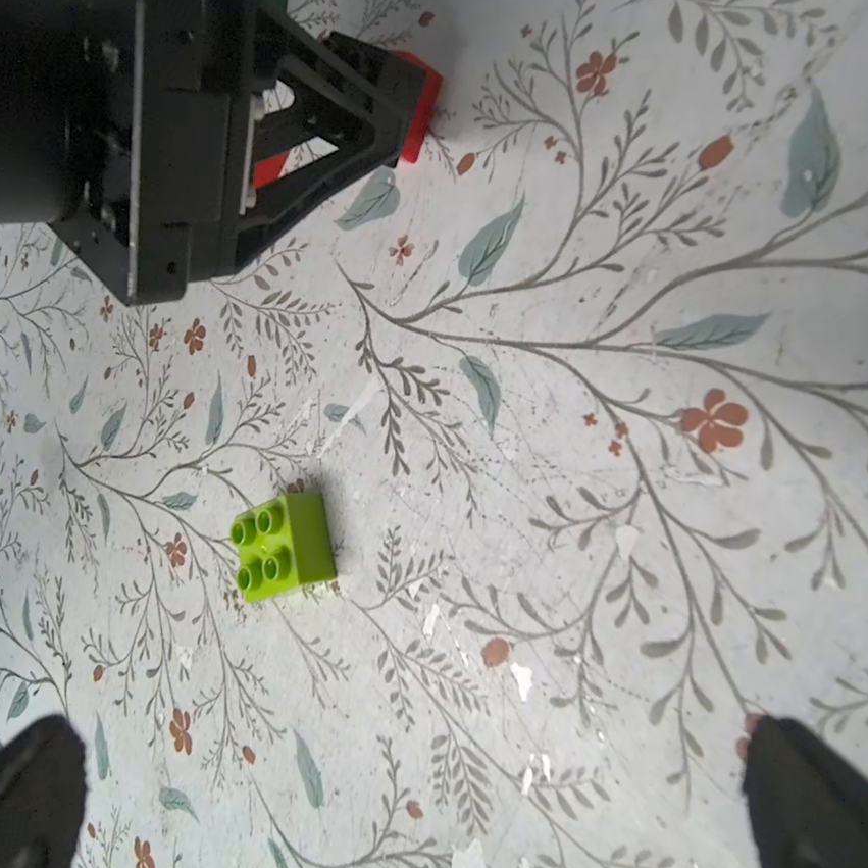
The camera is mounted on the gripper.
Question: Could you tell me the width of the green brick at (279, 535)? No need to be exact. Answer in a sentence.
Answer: From the image, the width of the green brick at (279, 535) is estimated at 4 cm.

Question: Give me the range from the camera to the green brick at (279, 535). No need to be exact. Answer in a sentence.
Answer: The estimated depth of the green brick at (279, 535) from the camera is 26 cm.

